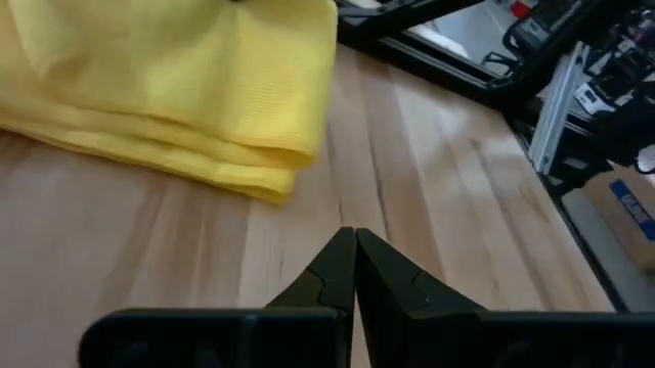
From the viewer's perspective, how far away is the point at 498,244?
0.275 m

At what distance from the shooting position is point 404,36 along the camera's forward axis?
15.98 inches

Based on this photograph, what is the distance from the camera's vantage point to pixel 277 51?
190mm

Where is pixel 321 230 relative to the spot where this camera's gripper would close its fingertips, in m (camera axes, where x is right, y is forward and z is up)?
(-0.015, 0.097, -0.008)

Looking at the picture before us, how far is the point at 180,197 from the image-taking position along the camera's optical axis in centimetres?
18.0

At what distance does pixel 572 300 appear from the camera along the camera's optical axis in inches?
10.70

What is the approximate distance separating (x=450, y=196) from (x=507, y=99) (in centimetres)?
24.6

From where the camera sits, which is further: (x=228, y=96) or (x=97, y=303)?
(x=228, y=96)

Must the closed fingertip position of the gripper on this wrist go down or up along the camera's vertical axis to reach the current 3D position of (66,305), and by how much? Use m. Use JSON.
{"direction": "down", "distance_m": 0.028}

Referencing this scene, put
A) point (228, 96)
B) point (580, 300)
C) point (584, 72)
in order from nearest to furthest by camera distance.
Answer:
point (228, 96), point (580, 300), point (584, 72)

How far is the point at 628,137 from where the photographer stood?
524 mm

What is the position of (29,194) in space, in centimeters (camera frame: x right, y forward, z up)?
(-13.7, 14.9, -0.4)

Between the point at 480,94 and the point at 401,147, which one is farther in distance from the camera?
the point at 480,94

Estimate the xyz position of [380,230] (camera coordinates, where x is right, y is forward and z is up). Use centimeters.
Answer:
(3.4, 22.8, -3.0)

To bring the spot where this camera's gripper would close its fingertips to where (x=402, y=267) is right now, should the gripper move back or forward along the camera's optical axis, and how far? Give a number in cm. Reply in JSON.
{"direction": "back", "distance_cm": 3.5}

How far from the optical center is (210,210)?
18.3 cm

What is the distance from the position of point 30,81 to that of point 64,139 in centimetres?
3.1

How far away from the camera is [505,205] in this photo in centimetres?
31.7

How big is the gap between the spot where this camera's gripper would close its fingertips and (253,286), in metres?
0.081

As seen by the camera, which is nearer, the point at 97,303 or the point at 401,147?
the point at 97,303

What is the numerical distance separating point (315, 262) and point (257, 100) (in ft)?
0.462

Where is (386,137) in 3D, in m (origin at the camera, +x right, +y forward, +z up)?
(0.051, 0.301, 0.045)

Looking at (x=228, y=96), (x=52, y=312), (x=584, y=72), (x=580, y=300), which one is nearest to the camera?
(x=52, y=312)

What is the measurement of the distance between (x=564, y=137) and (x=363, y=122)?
1.238ft

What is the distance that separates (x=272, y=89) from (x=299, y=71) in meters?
0.019

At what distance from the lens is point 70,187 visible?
0.519 feet

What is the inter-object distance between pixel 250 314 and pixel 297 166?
0.572 ft
